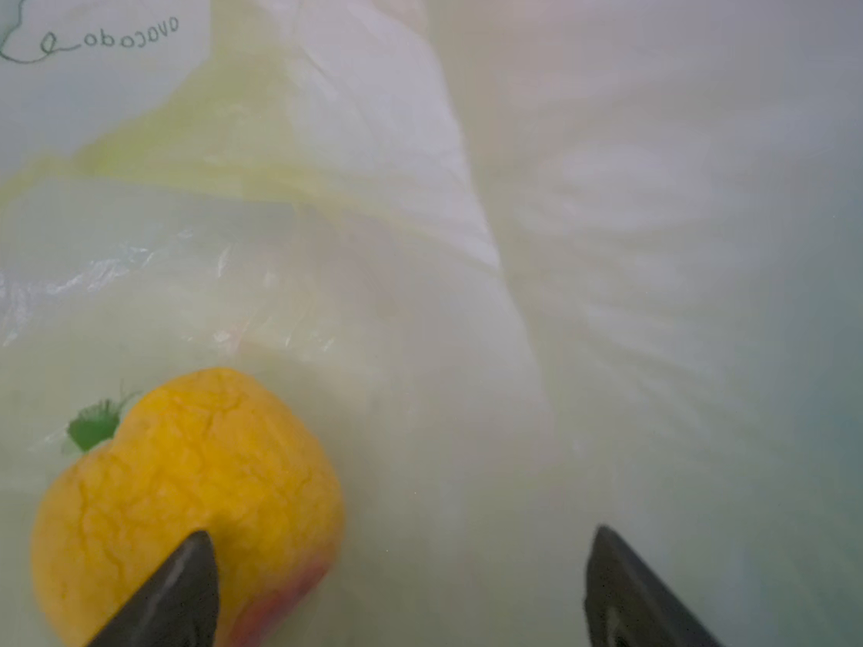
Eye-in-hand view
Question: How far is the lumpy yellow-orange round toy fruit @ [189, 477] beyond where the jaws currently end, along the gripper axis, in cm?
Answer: About 1.7 cm.

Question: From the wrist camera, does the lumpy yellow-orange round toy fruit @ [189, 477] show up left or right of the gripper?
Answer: Should be left.

